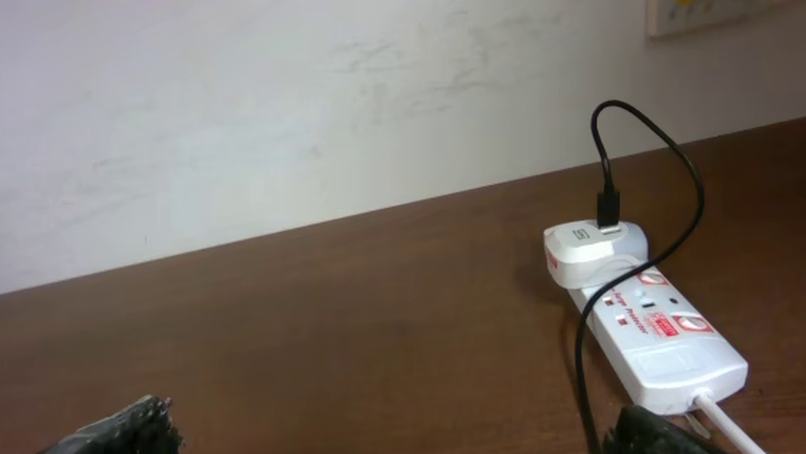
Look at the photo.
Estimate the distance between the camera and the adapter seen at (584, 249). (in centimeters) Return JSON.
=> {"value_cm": 34.1}
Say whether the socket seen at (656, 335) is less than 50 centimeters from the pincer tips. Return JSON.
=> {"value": true}
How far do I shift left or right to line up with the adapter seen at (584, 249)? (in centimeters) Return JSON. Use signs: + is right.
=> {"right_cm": 13.9}
